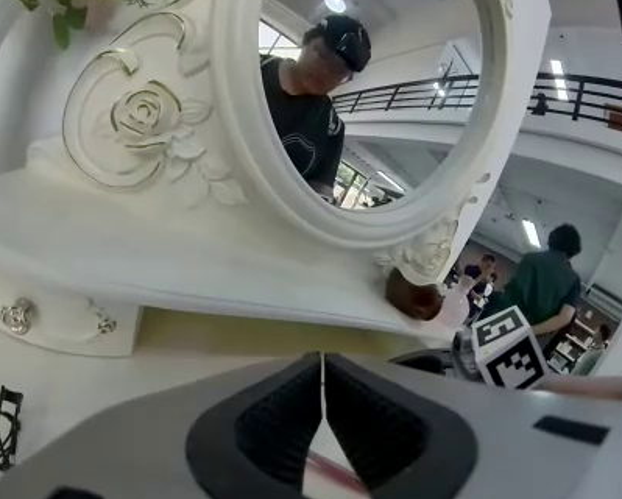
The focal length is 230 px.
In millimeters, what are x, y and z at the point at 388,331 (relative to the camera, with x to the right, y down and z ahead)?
(103, 110, 297)

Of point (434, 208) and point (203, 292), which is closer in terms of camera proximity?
point (203, 292)

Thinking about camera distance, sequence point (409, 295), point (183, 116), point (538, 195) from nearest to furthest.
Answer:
1. point (183, 116)
2. point (409, 295)
3. point (538, 195)

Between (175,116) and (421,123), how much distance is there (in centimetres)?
397.3

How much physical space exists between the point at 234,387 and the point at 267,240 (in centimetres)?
23.5

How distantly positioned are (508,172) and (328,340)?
343.5 centimetres

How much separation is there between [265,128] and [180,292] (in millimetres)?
179

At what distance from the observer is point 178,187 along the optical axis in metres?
0.230

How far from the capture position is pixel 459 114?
8.748 ft

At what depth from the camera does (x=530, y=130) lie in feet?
5.598

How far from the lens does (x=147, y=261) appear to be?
16.6cm

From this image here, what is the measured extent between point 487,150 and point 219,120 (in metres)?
0.489

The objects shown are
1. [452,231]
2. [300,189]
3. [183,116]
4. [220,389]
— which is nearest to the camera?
[220,389]

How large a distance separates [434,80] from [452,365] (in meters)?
4.856

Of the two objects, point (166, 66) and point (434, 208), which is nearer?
point (166, 66)

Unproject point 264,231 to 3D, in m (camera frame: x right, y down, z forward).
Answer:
(-0.059, -0.022, 0.292)

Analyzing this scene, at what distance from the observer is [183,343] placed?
0.223 m

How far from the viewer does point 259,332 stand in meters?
0.304

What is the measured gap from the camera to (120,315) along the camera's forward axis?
151 millimetres

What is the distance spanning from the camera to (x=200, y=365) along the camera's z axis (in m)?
0.211

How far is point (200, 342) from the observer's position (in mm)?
238

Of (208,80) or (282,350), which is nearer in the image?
(208,80)

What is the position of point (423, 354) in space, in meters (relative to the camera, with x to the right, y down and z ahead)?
(0.146, 0.140, 0.280)
